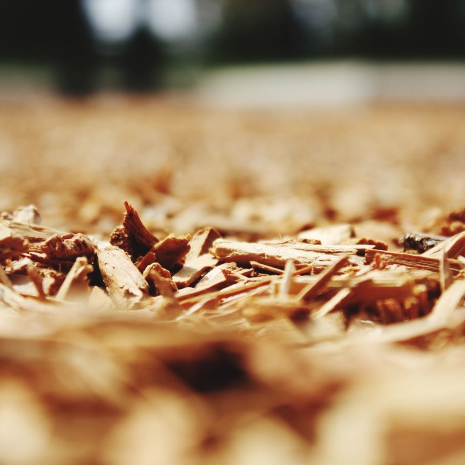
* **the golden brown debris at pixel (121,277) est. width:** 13 millimeters
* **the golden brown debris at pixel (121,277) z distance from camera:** 309 millimeters
